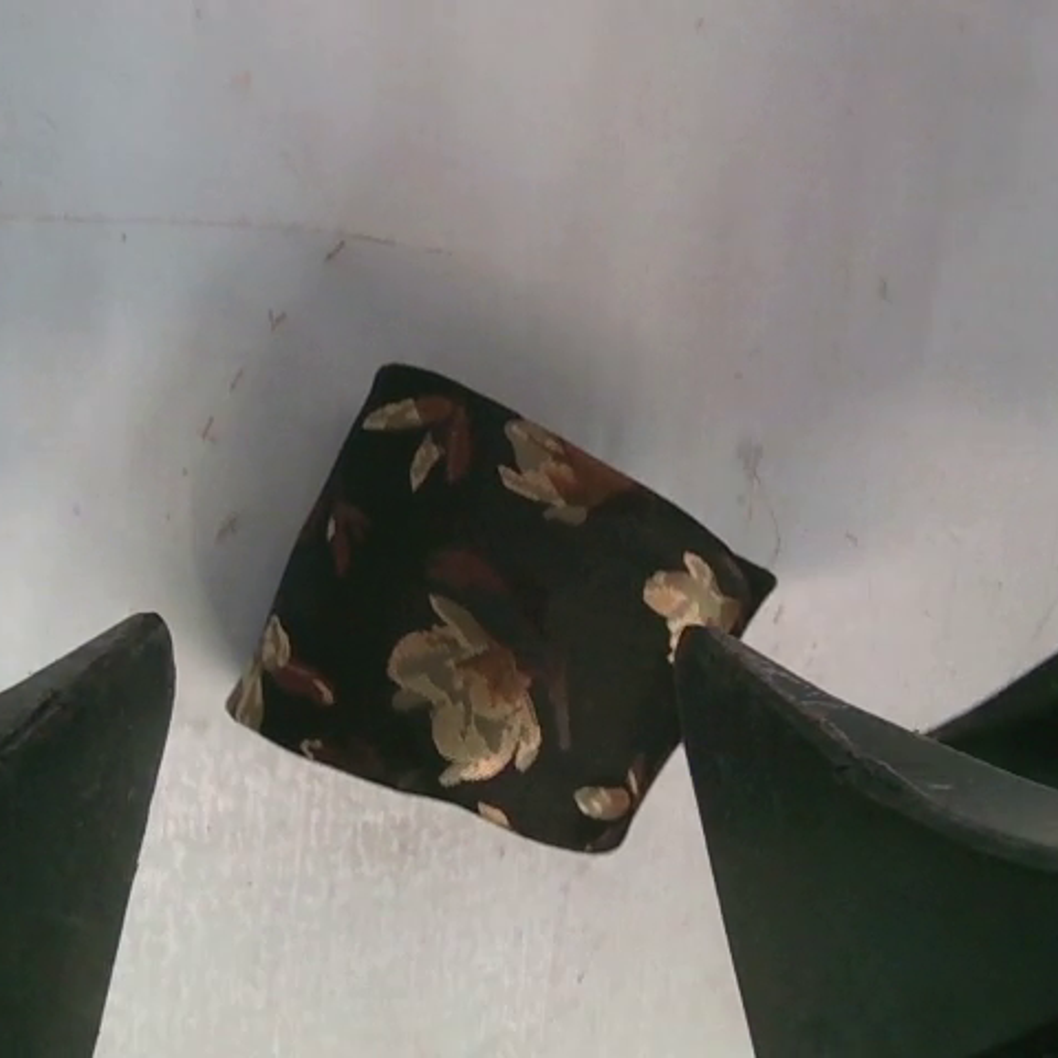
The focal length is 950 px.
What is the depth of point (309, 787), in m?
0.22
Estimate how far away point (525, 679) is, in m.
0.17
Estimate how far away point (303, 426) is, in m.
0.20
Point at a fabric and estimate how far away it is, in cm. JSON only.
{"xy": [499, 583], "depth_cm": 17.0}
